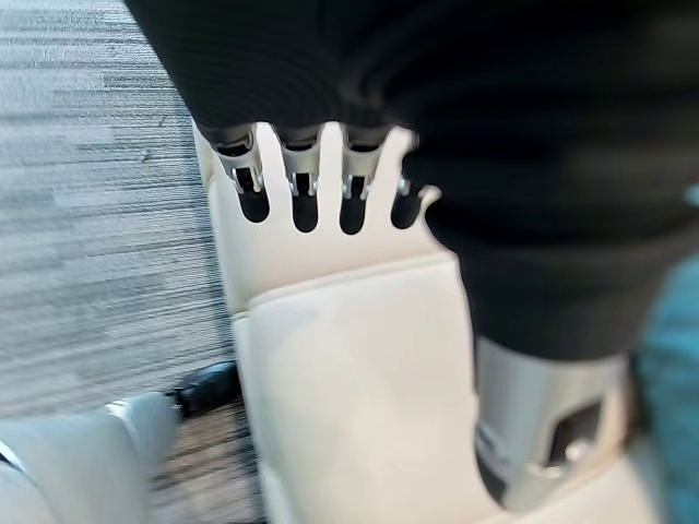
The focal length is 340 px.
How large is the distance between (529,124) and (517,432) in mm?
58

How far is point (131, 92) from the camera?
59.7 centimetres

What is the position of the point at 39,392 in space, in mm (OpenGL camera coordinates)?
(-464, -160, -501)

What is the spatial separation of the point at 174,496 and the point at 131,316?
0.287 meters

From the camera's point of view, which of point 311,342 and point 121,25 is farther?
point 121,25

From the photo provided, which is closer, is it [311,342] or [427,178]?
[427,178]

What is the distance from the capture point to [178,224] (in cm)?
59.1

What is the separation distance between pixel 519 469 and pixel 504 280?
4.2 cm

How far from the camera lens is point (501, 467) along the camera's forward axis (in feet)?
0.241

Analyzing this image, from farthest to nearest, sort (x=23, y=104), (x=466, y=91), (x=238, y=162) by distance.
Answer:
1. (x=23, y=104)
2. (x=238, y=162)
3. (x=466, y=91)

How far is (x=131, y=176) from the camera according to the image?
58.0cm

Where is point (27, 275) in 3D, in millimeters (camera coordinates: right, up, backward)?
(-499, 11, -519)

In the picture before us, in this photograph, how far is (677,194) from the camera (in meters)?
0.048

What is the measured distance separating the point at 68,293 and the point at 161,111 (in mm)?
343

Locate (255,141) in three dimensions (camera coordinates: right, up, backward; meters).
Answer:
(-0.036, 0.050, -0.122)

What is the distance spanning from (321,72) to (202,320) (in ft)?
1.911

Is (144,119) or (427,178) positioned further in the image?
(144,119)

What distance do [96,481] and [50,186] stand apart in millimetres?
525

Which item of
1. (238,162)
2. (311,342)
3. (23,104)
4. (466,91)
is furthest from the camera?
(23,104)

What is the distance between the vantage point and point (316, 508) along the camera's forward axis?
0.251 m

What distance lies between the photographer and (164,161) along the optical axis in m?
0.599

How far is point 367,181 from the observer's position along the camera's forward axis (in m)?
0.157

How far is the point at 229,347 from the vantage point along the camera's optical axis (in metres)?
0.585
